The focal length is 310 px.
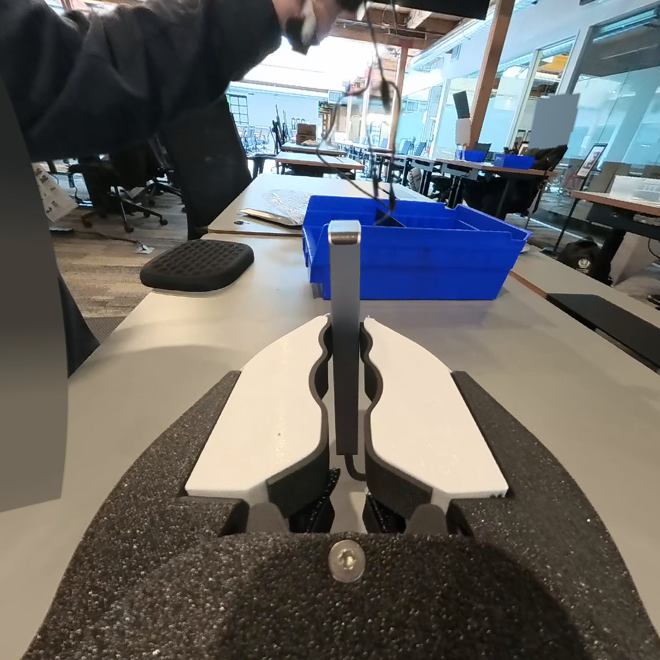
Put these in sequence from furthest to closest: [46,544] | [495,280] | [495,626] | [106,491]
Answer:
[495,280] > [106,491] > [46,544] > [495,626]

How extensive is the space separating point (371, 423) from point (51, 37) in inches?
17.31

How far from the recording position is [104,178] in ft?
10.378

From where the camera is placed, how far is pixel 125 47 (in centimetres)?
33.6

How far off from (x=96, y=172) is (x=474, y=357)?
3.816 meters

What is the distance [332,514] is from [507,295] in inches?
17.47

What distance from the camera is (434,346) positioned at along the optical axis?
34.5 centimetres

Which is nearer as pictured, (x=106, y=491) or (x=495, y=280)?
(x=106, y=491)

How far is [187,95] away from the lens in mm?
381

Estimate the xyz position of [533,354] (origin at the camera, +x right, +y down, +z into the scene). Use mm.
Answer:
(233, 29, 343)

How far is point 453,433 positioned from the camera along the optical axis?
72 millimetres

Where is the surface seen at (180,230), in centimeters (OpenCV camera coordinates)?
(-142.0, -93.9, 314.7)

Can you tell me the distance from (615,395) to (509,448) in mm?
326

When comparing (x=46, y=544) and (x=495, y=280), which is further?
(x=495, y=280)

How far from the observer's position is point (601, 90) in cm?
406.2

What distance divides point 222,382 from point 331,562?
0.057 m

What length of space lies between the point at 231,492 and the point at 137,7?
479 millimetres

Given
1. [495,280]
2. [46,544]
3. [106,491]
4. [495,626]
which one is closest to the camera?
[495,626]

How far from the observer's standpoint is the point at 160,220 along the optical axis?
11.149 ft

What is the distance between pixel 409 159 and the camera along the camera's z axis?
4.804 metres

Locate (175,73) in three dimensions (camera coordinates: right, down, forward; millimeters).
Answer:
(-165, -275, 363)

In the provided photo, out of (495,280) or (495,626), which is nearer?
(495,626)

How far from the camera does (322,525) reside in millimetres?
175
